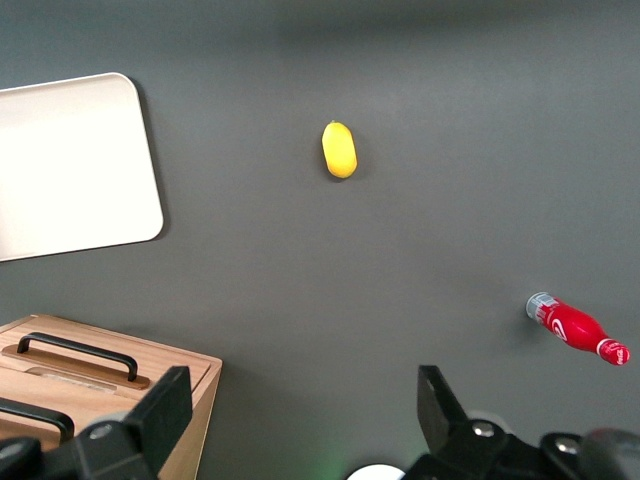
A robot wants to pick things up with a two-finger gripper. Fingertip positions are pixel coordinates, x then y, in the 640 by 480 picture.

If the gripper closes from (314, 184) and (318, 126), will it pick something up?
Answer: No

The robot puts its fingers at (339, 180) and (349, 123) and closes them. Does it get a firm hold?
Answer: Yes

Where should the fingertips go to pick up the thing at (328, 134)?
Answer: [[318, 155], [359, 146]]

